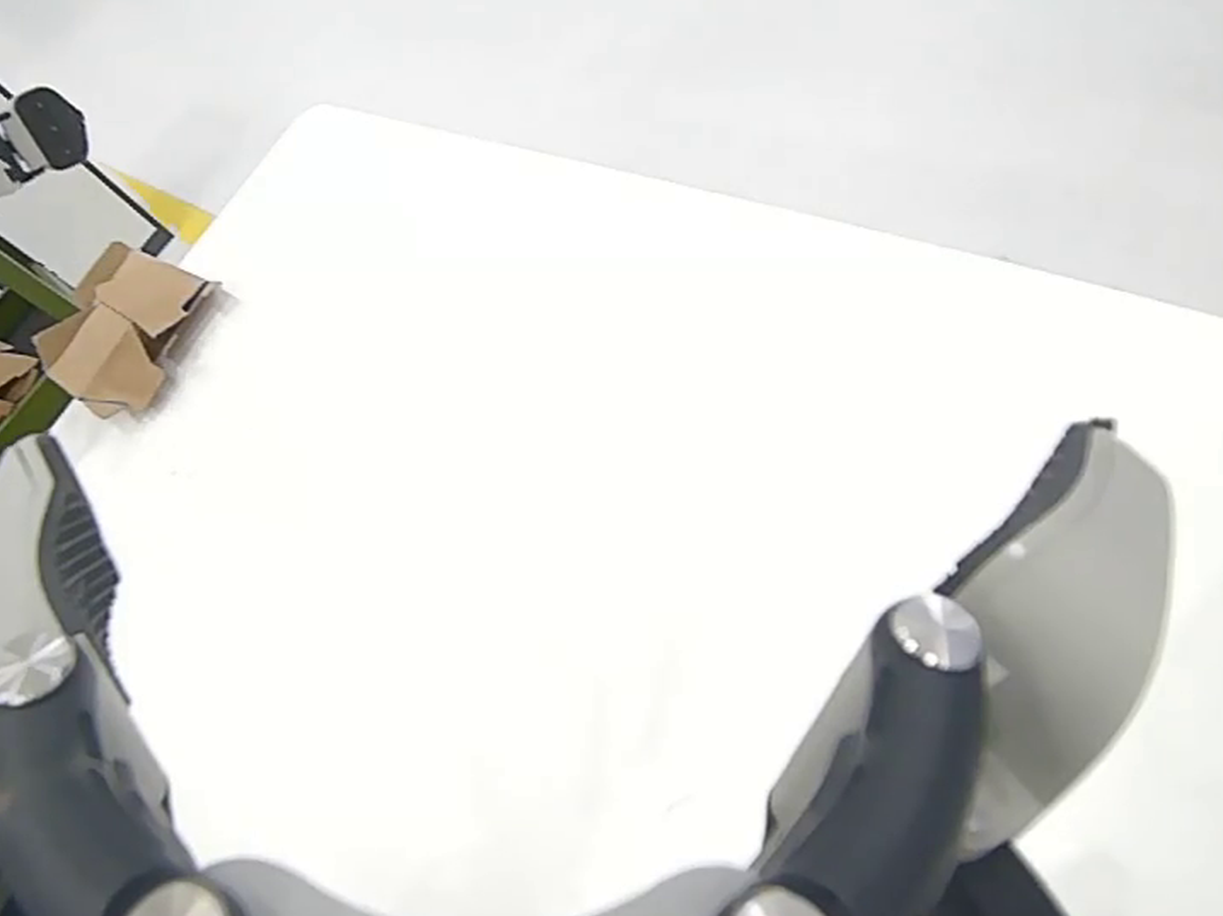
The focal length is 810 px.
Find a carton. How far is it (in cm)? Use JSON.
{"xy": [103, 355], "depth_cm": 66.2}
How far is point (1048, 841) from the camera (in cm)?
27.5
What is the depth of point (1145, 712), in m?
0.28
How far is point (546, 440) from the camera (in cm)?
47.3
